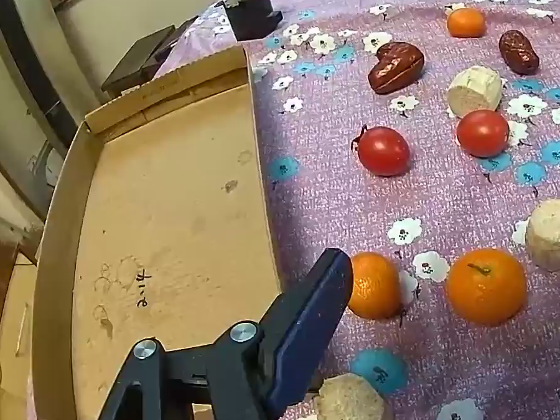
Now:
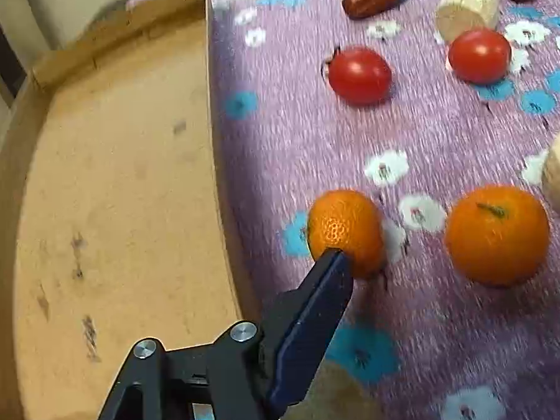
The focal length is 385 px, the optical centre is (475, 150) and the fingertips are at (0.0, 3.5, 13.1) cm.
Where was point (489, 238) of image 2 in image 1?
[477, 291]
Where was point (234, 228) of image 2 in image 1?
[283, 276]
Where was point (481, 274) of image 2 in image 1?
[472, 316]
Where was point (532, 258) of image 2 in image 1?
[512, 305]
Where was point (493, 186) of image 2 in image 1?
[487, 247]
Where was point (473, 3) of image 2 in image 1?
[478, 86]
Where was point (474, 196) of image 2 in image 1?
[469, 257]
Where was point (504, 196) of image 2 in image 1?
[492, 257]
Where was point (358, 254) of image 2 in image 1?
[380, 298]
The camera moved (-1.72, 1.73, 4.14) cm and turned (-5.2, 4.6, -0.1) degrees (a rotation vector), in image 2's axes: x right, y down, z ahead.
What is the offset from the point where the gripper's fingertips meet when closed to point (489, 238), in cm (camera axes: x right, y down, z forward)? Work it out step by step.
Match in image 1: (477, 291)
Lens distortion: small
Without the rotation = (477, 291) rotated by (5.2, -4.6, 0.1) degrees = (446, 253)
Parallax in x = 446 − 489 = -43 px
Pixels from centre = 446 − 475 = -29 px
Depth = (focal length × move right − pixels from centre × move ahead) / parallax = (385 × (-1.72) − (-29) × 4.14) / (-43) = (-662.2 − (-120.06)) / (-43) = -542.14 / (-43) = 12.6 cm
Right of the camera = (x − centre x) × depth / focal length = (489 − 475) × 12.6 / 385 = 0.5 cm
Down from the camera = (y − centre y) × depth / focal length = (238 − 150) × 12.6 / 385 = 2.9 cm
From the fingertips = (right, down, depth) − fingertips = (0.5, 2.9, 12.6) − (0.0, 3.5, 13.1) = (0.5, -0.6, -0.5) cm
If I closed now, would that point be between the fingertips? yes
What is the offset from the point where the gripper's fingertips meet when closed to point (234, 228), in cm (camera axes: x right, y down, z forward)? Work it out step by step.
Match in image 1: (283, 276)
Lens distortion: too large to triangulate
Depth ≈ 13.4 cm
Right of the camera ≈ -9.9 cm
Down from the camera ≈ 3.2 cm
From the fingertips = (right, down, depth) − fingertips = (-9.9, 3.2, 13.4) − (0.0, 3.5, 13.1) = (-9.9, -0.3, 0.3) cm
If I closed now, would that point be between the fingertips? no
